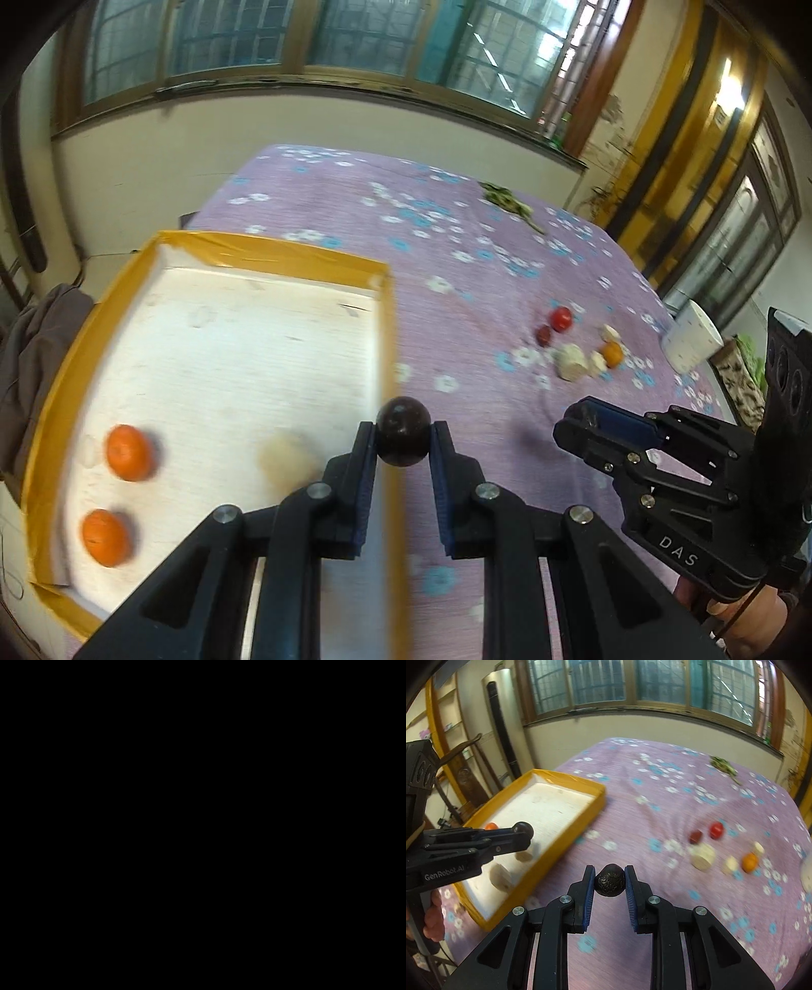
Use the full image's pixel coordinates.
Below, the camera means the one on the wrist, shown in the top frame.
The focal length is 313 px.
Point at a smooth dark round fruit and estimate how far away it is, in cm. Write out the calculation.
Pixel: (404, 431)
Edges: (375, 432), (431, 432)
Span in the image = 431 - 375 = 56 px
Physical span ≈ 2.1 cm
Distance = focal length × physical span / span in the image = 313 × 2.1 / 56 = 11.7 cm
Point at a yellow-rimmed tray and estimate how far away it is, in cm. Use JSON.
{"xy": [387, 325], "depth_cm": 22.9}
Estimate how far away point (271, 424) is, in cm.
19.0
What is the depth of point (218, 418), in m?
0.179
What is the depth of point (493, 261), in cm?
39.8
